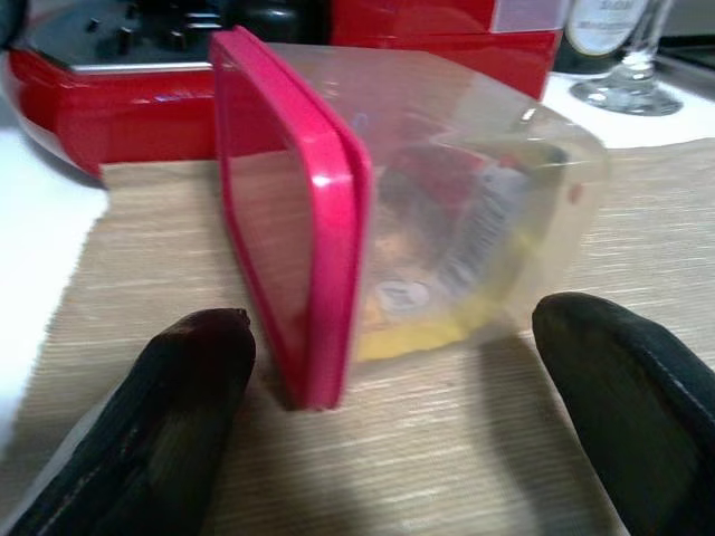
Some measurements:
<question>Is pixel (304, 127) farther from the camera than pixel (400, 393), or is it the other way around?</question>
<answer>Pixel (400, 393).</answer>
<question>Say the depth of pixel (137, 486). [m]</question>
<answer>0.057 meters.</answer>
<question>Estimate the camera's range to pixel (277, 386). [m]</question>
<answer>0.107 meters.</answer>
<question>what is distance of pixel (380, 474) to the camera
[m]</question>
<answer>0.093 meters.</answer>
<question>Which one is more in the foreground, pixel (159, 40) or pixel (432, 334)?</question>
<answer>Pixel (432, 334).</answer>
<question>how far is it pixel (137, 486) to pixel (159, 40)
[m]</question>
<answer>0.200 meters.</answer>
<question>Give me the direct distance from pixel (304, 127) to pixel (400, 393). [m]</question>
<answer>0.065 meters.</answer>
